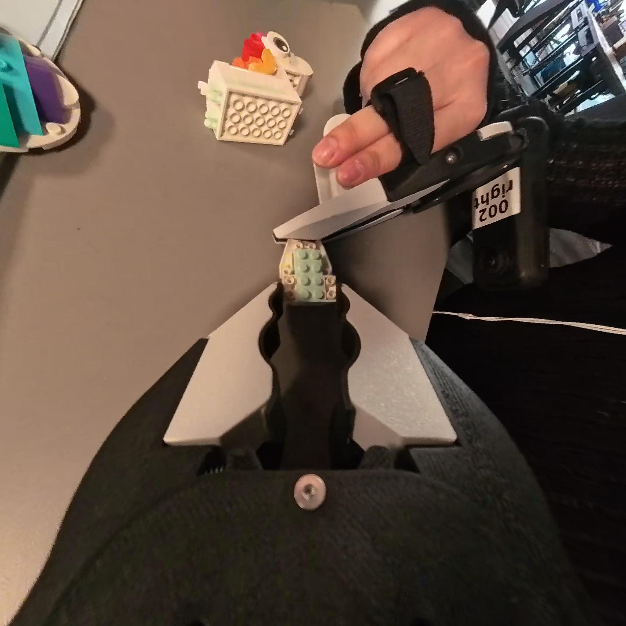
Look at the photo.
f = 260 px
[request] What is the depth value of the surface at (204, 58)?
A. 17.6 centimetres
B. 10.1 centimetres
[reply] A
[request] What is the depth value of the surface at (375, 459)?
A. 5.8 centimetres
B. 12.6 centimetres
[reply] A
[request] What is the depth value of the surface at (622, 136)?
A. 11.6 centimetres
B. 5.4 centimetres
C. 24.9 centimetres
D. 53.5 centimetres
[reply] C
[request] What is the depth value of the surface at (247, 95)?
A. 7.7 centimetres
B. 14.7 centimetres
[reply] B
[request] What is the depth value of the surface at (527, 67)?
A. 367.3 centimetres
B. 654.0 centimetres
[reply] A
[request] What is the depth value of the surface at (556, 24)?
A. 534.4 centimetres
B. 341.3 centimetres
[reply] B
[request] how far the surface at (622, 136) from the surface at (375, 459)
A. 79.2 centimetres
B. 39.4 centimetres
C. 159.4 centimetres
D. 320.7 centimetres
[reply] B
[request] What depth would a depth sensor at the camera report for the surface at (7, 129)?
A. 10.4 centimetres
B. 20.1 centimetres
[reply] A
